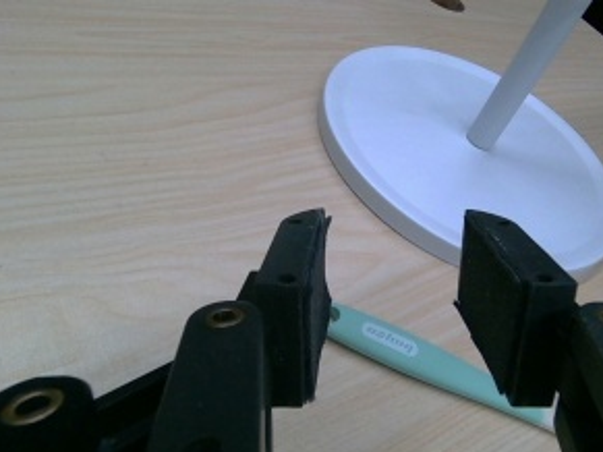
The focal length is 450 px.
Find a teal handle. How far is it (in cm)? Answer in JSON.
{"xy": [359, 330], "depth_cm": 17.9}
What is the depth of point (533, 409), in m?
0.19
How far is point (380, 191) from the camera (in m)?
0.23
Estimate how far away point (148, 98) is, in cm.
23.3
